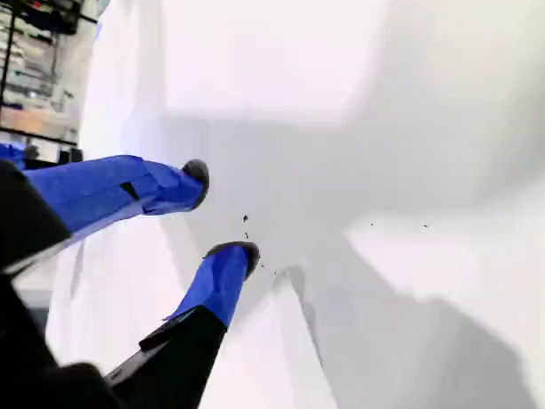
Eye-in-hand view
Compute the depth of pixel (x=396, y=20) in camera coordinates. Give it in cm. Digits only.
13.4
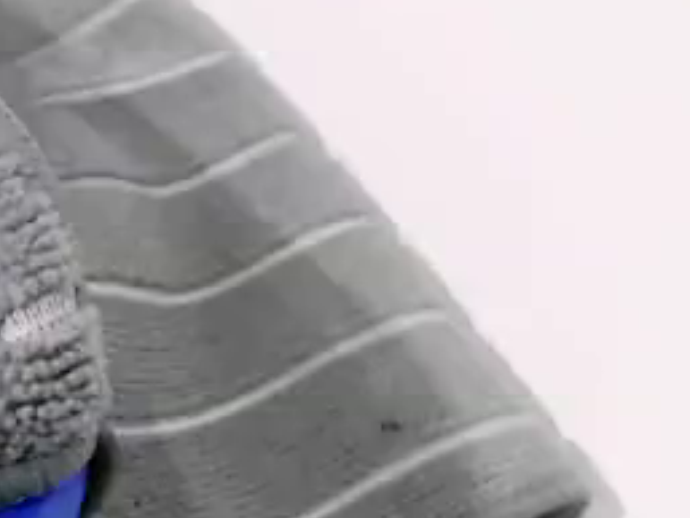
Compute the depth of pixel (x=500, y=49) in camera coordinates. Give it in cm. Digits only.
25.6
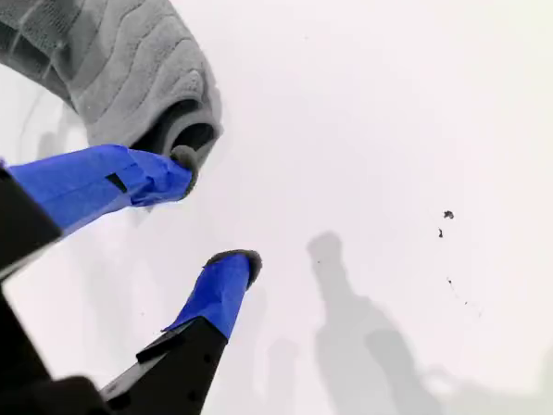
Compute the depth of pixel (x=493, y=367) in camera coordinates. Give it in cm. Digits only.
17.3
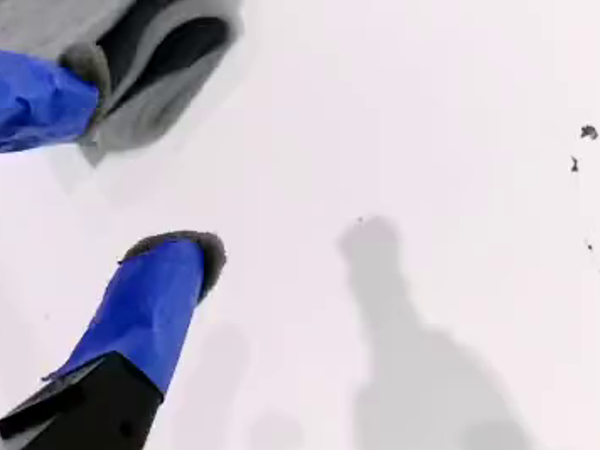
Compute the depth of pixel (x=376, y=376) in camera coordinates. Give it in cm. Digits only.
22.8
